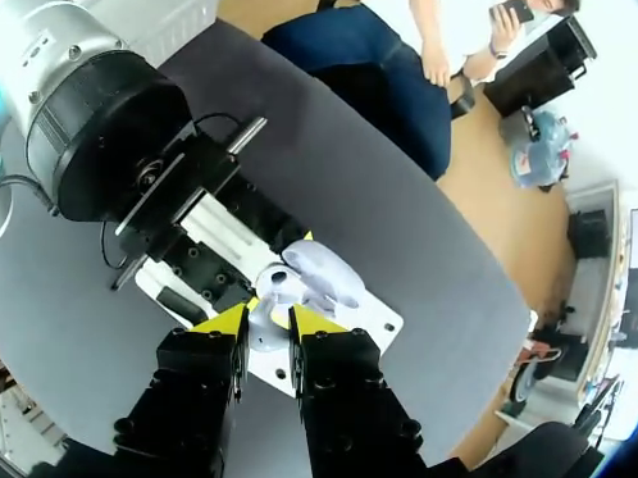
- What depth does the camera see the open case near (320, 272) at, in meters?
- Approx. 0.131 m.
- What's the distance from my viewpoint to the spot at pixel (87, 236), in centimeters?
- Approx. 23.3 cm.
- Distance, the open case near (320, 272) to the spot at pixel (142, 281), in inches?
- Approx. 9.0 in.
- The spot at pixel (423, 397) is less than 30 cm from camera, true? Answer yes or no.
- No.
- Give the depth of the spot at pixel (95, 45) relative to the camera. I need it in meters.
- Approx. 0.083 m.
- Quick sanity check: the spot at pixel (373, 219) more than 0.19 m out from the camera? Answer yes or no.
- Yes.
